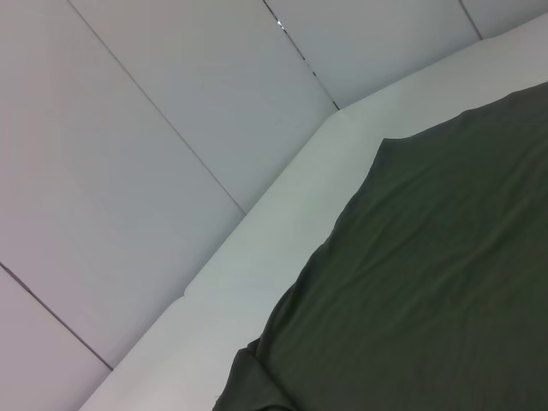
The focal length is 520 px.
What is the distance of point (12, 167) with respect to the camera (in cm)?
80.6

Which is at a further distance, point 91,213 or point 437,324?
point 91,213

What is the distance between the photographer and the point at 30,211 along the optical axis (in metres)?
0.814

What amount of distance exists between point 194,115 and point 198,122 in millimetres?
15

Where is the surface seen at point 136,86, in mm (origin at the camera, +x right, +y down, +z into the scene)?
(-259, -219, 949)

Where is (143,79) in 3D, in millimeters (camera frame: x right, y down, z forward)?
(-249, -236, 959)

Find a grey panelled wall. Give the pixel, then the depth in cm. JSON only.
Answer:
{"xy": [129, 128], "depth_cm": 93.1}

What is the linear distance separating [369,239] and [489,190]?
144mm

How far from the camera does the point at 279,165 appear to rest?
1130 millimetres

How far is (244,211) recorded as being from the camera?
3.473 feet

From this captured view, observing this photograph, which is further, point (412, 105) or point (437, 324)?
point (412, 105)

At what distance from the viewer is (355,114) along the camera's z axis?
1.104 metres

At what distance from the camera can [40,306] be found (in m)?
0.806

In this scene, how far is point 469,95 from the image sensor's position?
0.772m

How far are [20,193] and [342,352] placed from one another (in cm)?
59.0

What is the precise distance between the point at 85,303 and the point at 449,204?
1.949 feet

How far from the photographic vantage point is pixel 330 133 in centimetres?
111.8

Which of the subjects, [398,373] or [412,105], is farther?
[412,105]
